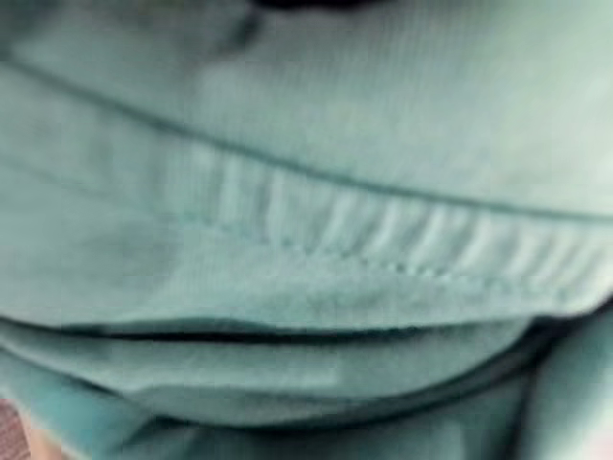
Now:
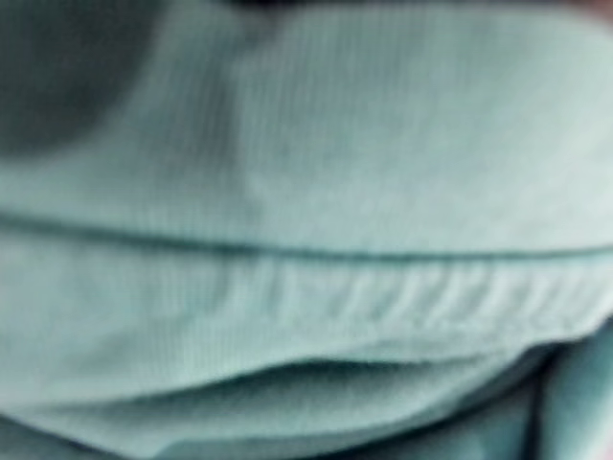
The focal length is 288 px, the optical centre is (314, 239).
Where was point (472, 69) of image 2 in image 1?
out of view
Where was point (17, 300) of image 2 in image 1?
out of view
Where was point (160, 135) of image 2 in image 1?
out of view
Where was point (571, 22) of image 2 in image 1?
out of view
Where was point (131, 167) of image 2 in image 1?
out of view
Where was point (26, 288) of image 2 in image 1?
out of view
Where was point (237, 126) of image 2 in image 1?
out of view
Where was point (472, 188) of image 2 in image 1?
out of view
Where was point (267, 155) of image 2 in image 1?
out of view
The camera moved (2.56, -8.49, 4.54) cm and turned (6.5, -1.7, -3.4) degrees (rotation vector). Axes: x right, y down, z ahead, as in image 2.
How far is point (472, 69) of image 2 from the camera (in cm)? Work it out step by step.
Match in image 1: out of view, so can't triangulate
Depth by eye ≈ 4.0 cm
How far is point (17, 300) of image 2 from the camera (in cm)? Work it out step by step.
Match in image 1: out of view, so can't triangulate
Depth by eye ≈ 5.2 cm
